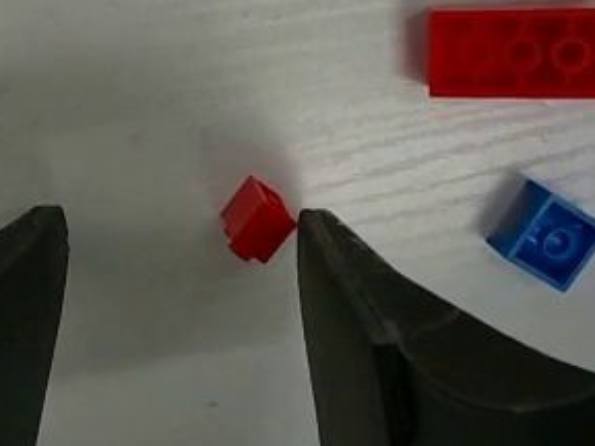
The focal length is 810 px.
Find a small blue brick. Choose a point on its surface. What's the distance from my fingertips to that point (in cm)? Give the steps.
Where the fingertips would meet: pixel (192, 225), depth ≈ 14.9 cm
Small blue brick: pixel (546, 234), depth ≈ 15.8 cm
Forward = object depth - fingertip depth = 15.8 - 14.9 = 0.9 cm
Right of the fingertips ≈ 6.9 cm
Down from the fingertips ≈ 0.3 cm
Distance = √(forward² + right² + down²) = √(0.9² + 6.9² + 0.3²) = 7.0 cm
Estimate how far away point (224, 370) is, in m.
0.166
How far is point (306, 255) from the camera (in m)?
0.136
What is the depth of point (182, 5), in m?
0.146
